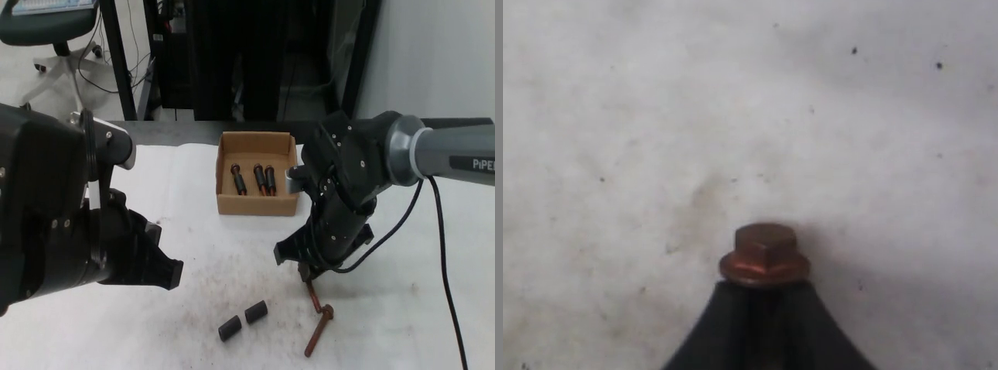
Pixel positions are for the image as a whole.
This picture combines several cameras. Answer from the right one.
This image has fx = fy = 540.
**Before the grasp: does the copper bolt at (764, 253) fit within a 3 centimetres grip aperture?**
Yes

